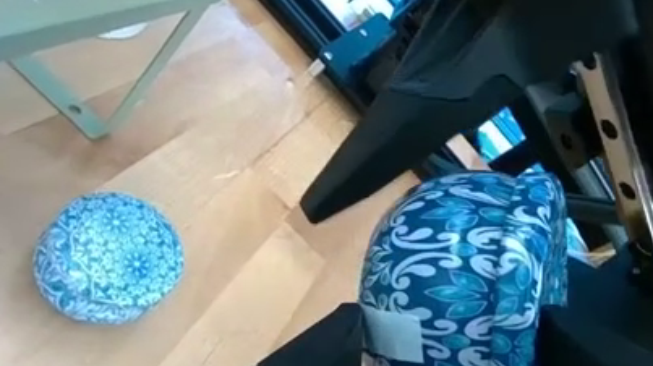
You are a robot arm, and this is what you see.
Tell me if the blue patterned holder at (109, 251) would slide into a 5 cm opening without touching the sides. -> no
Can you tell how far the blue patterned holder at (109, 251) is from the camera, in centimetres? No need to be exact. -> ~24 cm
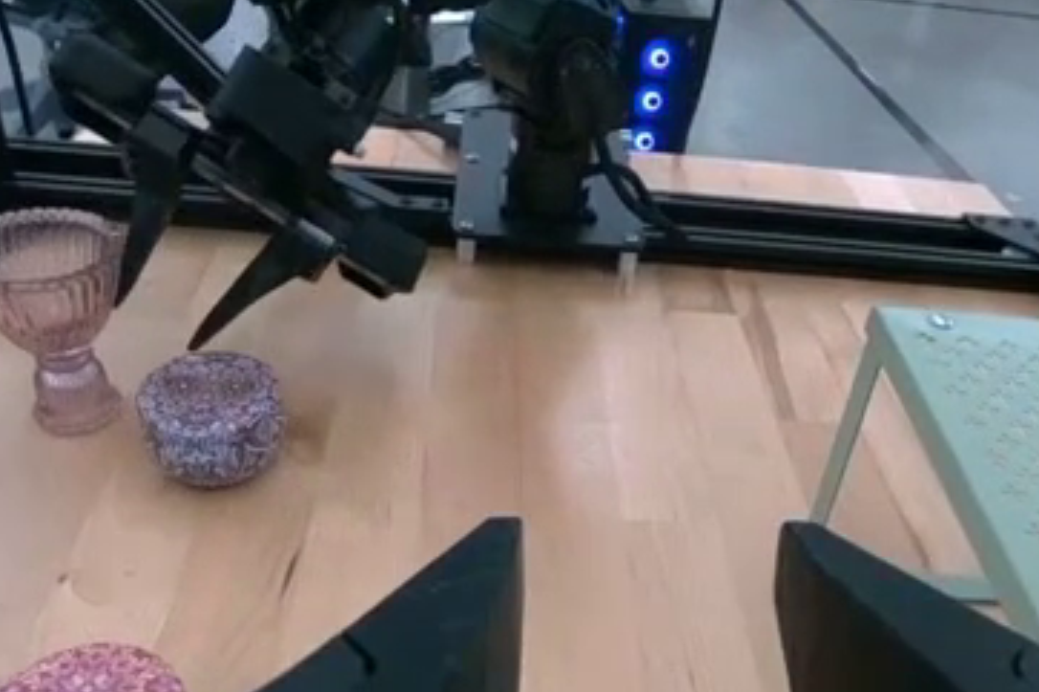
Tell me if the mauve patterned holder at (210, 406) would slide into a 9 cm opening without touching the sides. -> yes
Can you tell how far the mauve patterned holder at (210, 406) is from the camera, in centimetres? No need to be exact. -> ~41 cm
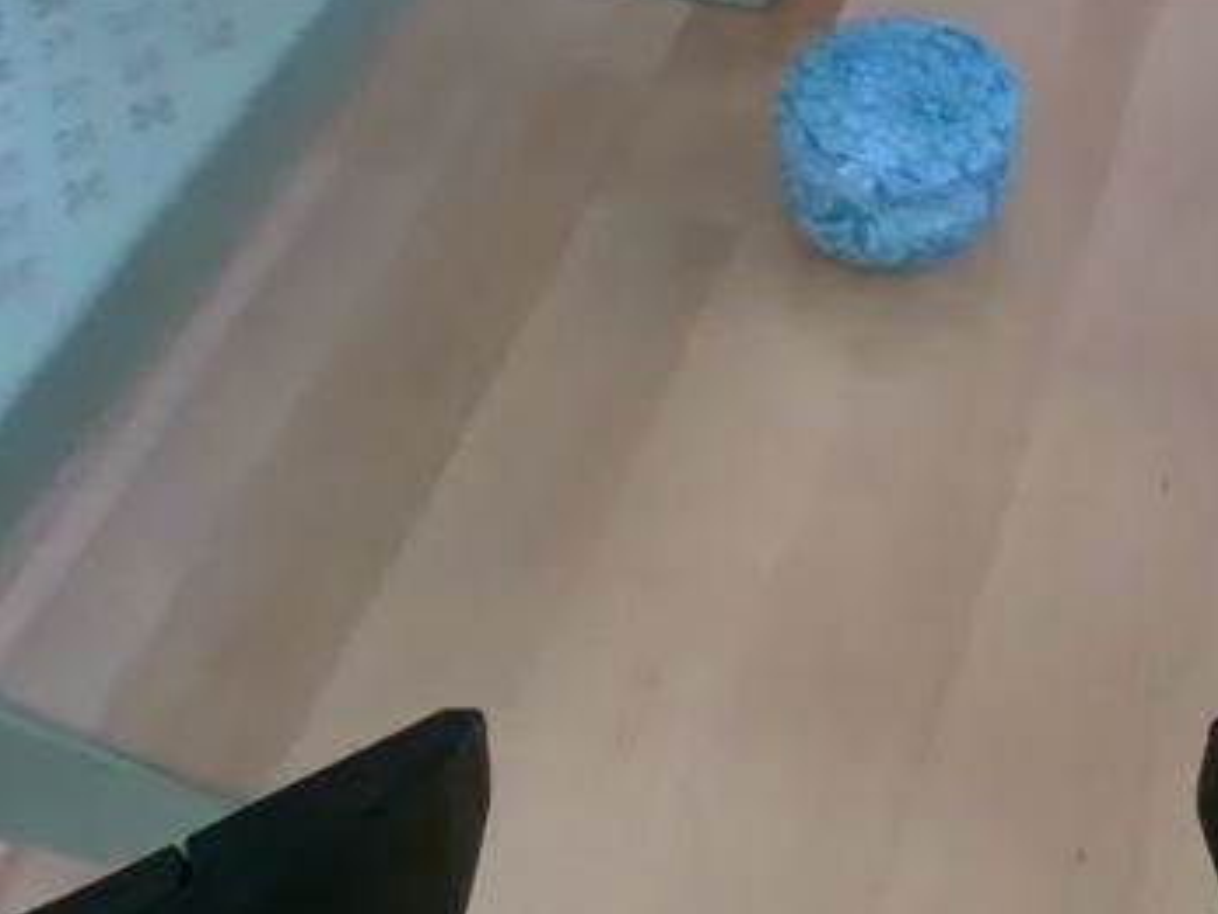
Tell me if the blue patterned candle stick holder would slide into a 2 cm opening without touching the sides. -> no
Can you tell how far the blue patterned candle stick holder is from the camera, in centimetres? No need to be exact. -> ~28 cm
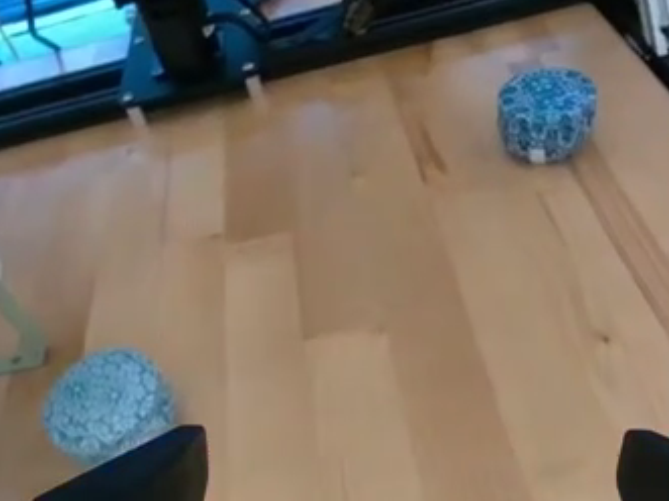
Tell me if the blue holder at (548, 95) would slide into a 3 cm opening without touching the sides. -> no
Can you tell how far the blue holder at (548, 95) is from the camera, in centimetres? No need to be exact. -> ~42 cm
